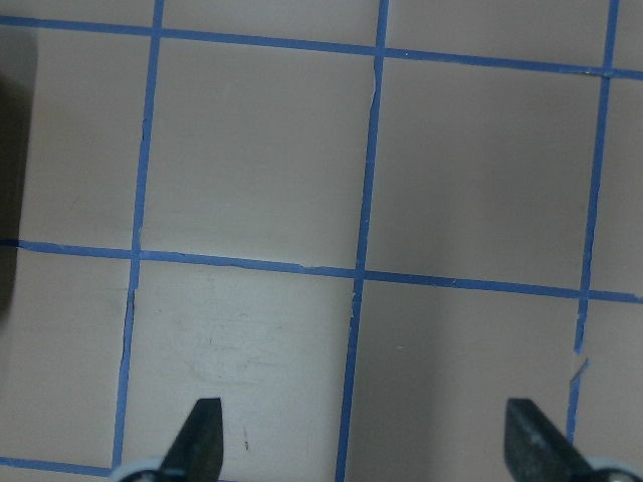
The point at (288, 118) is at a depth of 496 mm.
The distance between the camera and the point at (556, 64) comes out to 496 mm.
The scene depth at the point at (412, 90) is 496 mm.
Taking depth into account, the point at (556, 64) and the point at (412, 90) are 156 mm apart.
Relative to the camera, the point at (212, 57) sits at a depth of 496 mm.
